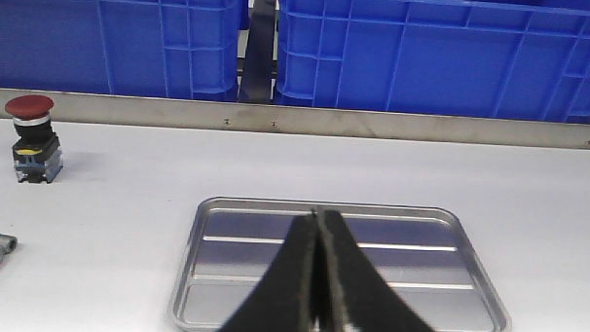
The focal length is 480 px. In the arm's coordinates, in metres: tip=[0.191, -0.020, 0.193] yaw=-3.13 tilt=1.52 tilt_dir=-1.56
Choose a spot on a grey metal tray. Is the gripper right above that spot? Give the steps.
Grey metal tray: pixel (419, 247)
Spot straight below the gripper: below the picture
Error right in the picture ≈ 0.099 m
Error up in the picture ≈ 0.243 m
Picture right, in the arm's axes = (cos(yaw), sin(yaw)) = (cos(-3.13), sin(-3.13)) = (-1.000, -0.012)
Picture up, in the arm's axes = (-sin(yaw), cos(yaw)) = (0.012, -1.000)
Move = error right × picture right + error up × picture up = 0.099 × (-1.000, -0.012) + 0.243 × (0.012, -1.000) = (-0.096, -0.244) m
Target = tip + move = (0.191, -0.020) + (-0.096, -0.244) = (0.095, -0.264) m
Distance to move = √((-0.096)² + (-0.244)²) = 0.262 m
Lined up (within 0.02 m)? 0.262 ≥ 0.02, so no
